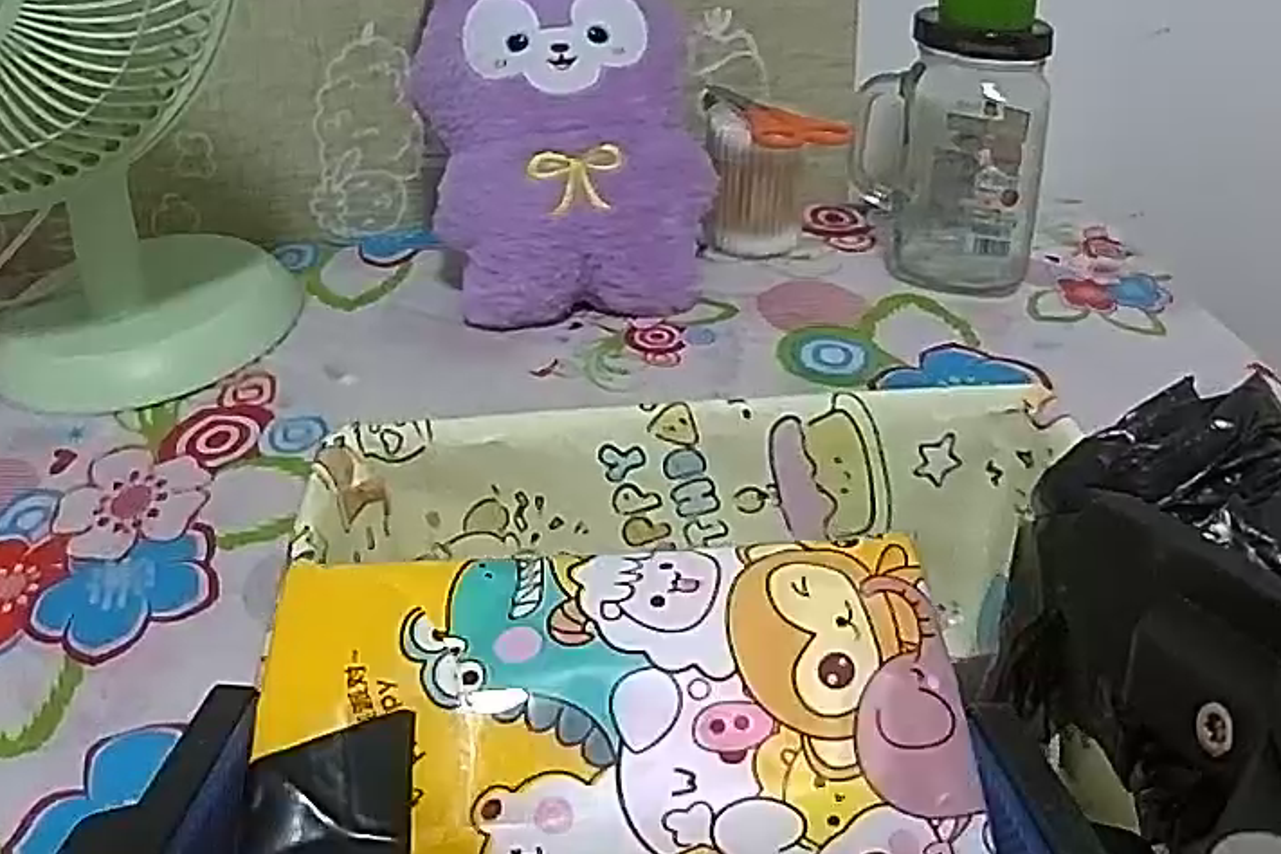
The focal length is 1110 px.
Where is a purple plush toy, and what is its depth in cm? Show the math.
Position in the image: (566, 123)
Edges: (432, 146), (699, 97)
Size in the image = sqrt((699 - 432)^2 + (146 - 97)^2) = 271 px
Real size ≈ 13.6 cm
Distance = focal length * real size / size in the image = 1110 * 13.6 / 271 = 55.7 cm
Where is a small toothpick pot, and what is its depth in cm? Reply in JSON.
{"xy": [755, 186], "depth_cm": 57.3}
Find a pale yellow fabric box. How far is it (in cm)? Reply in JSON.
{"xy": [683, 456], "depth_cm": 28.0}
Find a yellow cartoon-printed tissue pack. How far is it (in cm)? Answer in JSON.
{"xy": [647, 744], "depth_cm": 10.3}
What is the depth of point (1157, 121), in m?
0.665
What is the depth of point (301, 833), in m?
0.097
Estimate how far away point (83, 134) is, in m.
0.395
